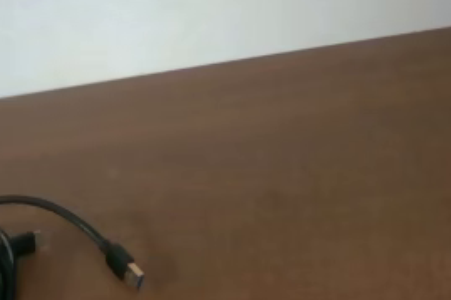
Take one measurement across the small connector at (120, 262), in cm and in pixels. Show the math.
Real size ≈ 3.7 cm
Opposite edges: (107, 245), (140, 288)
Apparent size = √((140 − 107)² + (288 − 245)²) = 54 px
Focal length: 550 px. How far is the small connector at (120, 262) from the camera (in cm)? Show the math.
Depth = focal length × real size ÷ apparent size = 550 × 3.7 ÷ 54 = 37.7 cm
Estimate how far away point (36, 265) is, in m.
0.385
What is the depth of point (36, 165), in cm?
51.0
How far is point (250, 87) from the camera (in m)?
0.564
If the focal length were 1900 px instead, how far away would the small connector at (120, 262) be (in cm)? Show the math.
Depth = focal length × real size ÷ apparent size = 1900 × 3.7 ÷ 54 = 130.2 cm
